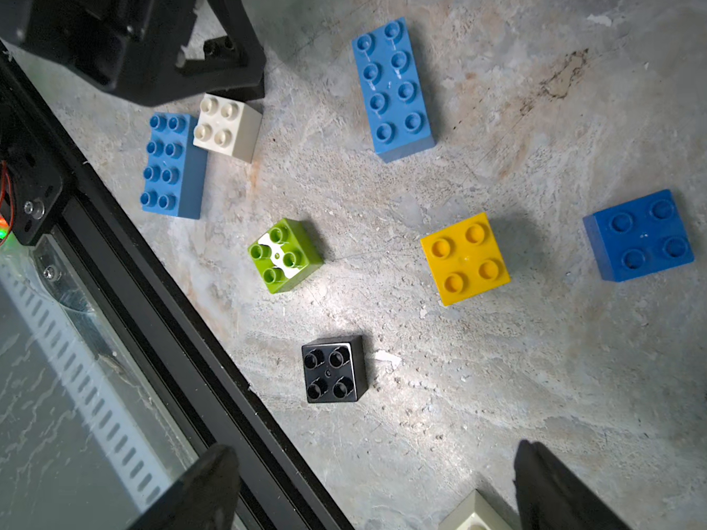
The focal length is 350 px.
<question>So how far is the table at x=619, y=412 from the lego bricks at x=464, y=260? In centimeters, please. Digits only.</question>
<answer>11.0</answer>
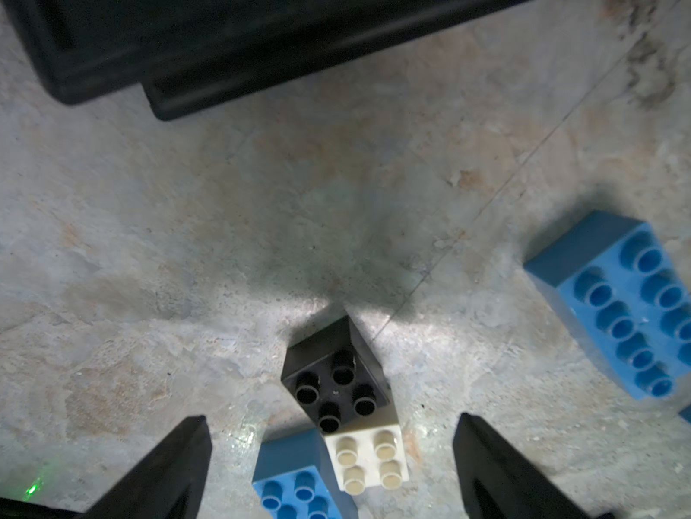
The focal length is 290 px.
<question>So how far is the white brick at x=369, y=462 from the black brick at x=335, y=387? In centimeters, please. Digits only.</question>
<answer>4.1</answer>
